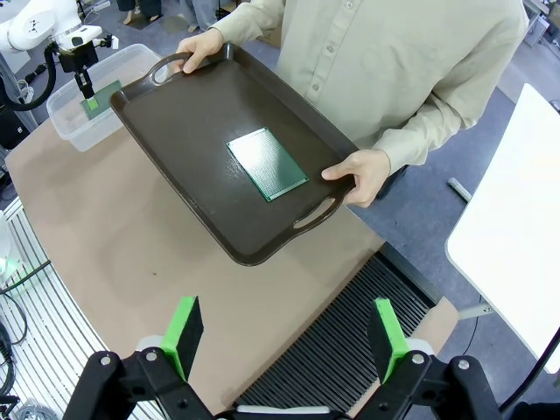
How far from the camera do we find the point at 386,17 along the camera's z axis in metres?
0.419

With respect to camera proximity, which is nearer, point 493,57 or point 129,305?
point 493,57

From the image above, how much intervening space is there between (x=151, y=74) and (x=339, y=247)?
21.01 inches

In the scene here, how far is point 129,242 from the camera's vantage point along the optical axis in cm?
63.3

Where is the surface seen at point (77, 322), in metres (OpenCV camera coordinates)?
(-0.528, 0.275, 0.667)

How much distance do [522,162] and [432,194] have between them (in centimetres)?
96.1

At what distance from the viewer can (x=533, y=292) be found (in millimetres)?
659

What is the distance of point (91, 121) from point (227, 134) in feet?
1.217

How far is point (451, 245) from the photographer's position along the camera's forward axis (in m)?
0.708

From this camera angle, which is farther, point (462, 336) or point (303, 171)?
point (462, 336)

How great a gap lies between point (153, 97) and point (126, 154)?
228mm

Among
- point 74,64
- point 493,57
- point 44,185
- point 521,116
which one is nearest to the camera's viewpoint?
point 493,57

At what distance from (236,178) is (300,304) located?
285 mm

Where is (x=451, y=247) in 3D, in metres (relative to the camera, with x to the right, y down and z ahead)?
(0.431, 0.076, 0.705)

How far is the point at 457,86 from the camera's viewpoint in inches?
19.59

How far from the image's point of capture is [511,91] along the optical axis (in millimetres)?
2343

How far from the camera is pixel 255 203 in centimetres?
51.5

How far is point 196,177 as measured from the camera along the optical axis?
0.510 metres

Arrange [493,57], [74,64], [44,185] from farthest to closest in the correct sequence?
[44,185] > [74,64] > [493,57]

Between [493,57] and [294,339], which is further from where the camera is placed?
[294,339]

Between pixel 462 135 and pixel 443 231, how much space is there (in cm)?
87.3

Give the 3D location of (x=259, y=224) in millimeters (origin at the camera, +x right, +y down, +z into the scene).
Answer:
(-33, 12, 500)

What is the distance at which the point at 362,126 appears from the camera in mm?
616
